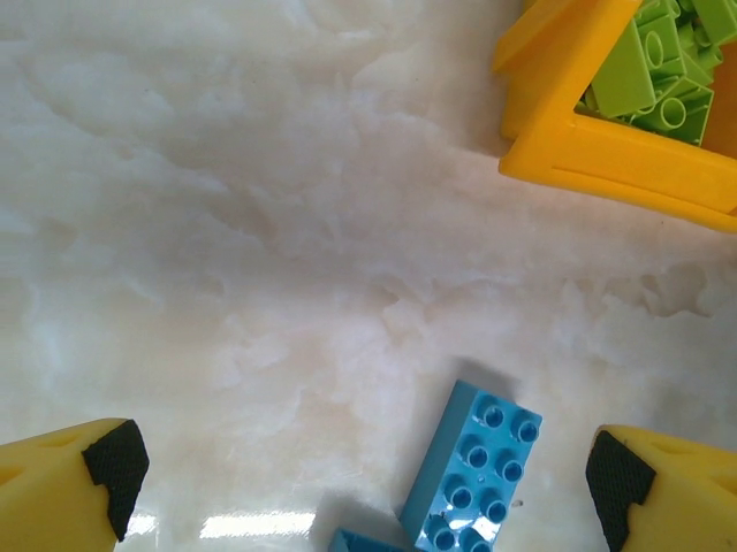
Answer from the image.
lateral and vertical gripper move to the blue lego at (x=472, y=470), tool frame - right 0.04 m; down 0.07 m
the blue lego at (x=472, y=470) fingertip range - 0.10 m
